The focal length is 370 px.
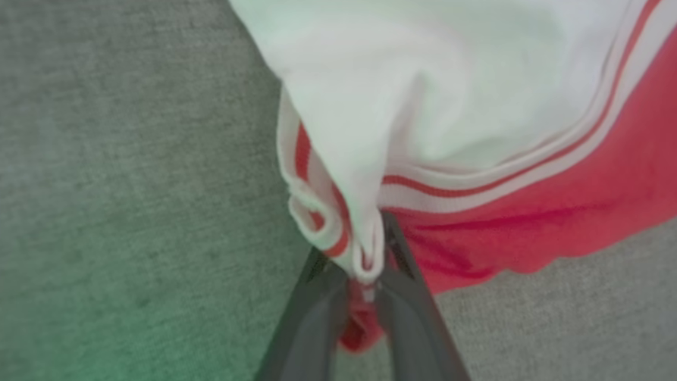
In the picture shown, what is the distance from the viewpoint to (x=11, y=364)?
8.3cm

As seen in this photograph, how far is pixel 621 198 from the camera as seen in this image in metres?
0.112

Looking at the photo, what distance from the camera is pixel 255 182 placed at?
90 millimetres

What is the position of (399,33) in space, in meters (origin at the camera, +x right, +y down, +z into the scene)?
(0.014, -0.037, 0.084)

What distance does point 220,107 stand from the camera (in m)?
0.087

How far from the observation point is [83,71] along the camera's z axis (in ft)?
0.263

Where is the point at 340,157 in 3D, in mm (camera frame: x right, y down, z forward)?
(0, -7, 84)

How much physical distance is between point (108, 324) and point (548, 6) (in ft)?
0.429

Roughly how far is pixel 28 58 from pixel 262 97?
4.8 cm

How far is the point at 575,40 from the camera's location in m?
0.093

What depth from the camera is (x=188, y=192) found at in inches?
3.47

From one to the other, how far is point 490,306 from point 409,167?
0.054 m

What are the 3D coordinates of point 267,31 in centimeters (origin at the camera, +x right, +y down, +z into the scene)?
(-1.5, -3.5, 8.0)

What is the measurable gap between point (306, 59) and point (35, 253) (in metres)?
0.071

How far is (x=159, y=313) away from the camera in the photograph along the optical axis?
9.0cm

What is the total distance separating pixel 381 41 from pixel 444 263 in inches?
2.40

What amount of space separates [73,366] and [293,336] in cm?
5.6

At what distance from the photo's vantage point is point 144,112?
84 millimetres
